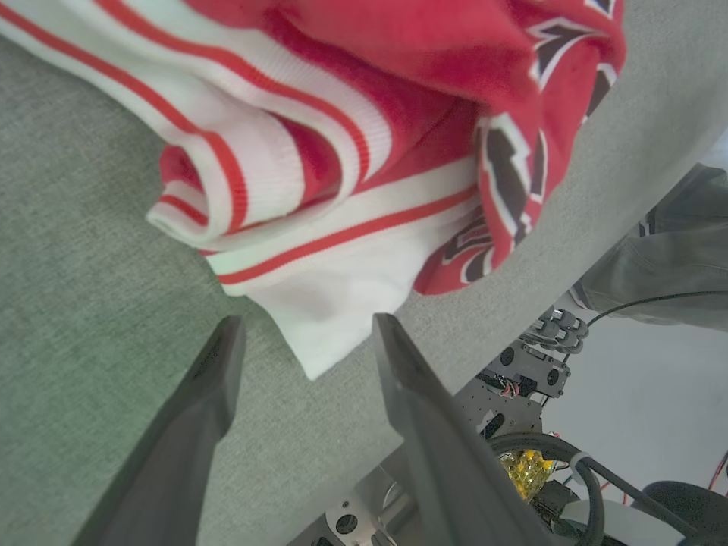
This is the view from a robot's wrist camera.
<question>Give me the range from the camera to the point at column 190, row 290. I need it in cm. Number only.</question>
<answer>11.0</answer>
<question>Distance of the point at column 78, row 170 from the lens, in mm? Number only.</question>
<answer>89</answer>
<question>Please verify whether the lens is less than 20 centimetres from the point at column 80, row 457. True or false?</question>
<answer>true</answer>
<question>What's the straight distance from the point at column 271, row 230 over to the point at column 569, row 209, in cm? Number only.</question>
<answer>17.8</answer>
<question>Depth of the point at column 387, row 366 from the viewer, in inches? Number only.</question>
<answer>3.7</answer>
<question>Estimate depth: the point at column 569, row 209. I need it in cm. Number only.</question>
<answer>21.3</answer>
